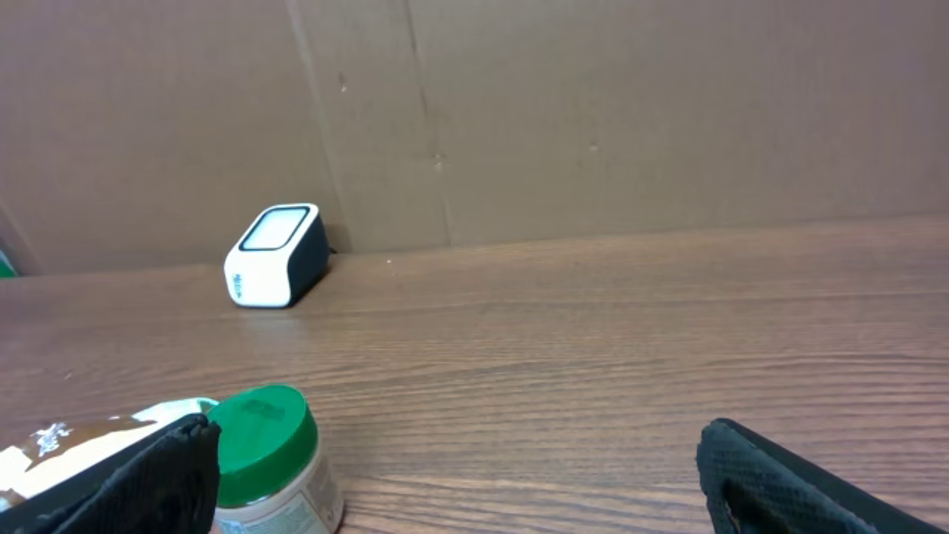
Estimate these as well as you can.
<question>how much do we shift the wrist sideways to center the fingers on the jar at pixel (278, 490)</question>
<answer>Left: 10 centimetres</answer>
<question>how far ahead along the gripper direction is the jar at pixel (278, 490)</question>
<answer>Approximately 10 centimetres</answer>
